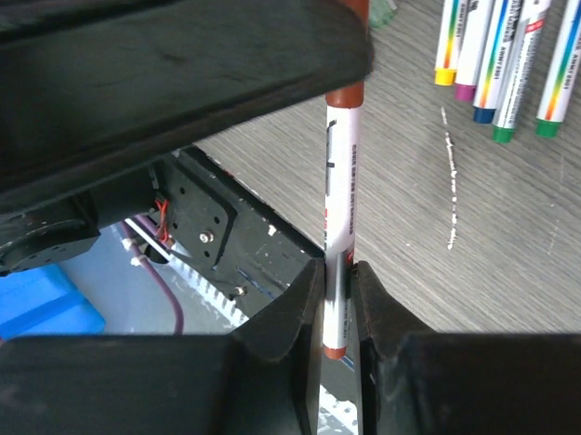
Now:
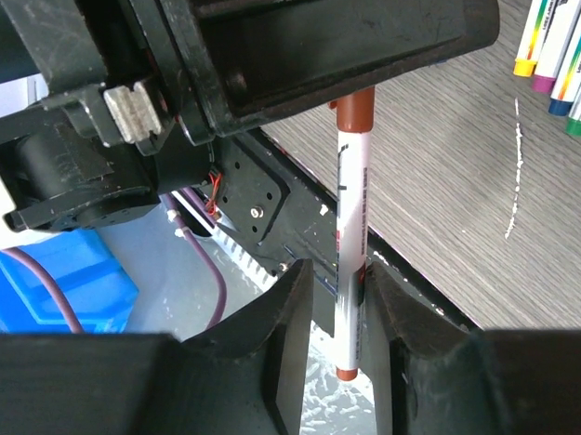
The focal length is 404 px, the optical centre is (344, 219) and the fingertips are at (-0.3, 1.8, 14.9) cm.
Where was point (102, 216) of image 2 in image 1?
[30, 255]
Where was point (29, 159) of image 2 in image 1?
out of view
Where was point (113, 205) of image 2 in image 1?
[42, 243]
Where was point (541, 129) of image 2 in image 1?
[470, 137]
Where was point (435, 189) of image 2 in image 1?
[375, 203]
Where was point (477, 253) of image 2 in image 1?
[423, 266]
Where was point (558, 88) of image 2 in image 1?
[479, 96]
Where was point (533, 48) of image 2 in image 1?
[450, 56]
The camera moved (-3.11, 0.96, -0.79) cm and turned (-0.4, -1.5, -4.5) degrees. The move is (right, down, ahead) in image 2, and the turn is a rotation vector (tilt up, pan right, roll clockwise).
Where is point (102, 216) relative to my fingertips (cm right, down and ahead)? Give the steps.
In image 1: (30, 255)
Lens distortion: small
With the camera's turn undone = (30, 255) rotated by (0.4, 1.5, 4.5) degrees = (45, 228)
Parallax in x = 45 - 102 = -57 px
Pixels from centre = 45 - 344 = -299 px
Depth = (focal length * move right - pixels from centre * move ahead) / parallax = (404 * (-3.11) - (-299) * (-0.79)) / (-57) = (-1256.44 - 236.21) / (-57) = -1492.65 / (-57) = 26.2 cm
Right of the camera = (x - centre x) * depth / focal length = (102 - 344) * 26.2 / 404 = -15.7 cm
Down from the camera = (y - centre y) * depth / focal length = (216 - 219) * 26.2 / 404 = -0.2 cm
From the fingertips = (right, down, depth) - fingertips = (-15.7, -0.2, 26.2) - (-0.3, 1.8, 14.9) = (-15.4, -2.0, 11.3) cm
Would the fingertips close on that exact spot? no
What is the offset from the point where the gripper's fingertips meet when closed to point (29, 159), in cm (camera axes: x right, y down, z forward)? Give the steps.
In image 1: out of view, so can't triangulate
Depth ~ 23.6 cm
Right of the camera ~ -18.7 cm
Down from the camera ~ -3.6 cm
From the fingertips = (right, down, depth) - fingertips = (-18.7, -3.6, 23.6) - (-0.3, 1.8, 14.9) = (-18.4, -5.4, 8.7) cm
Would the fingertips close on that exact spot? no
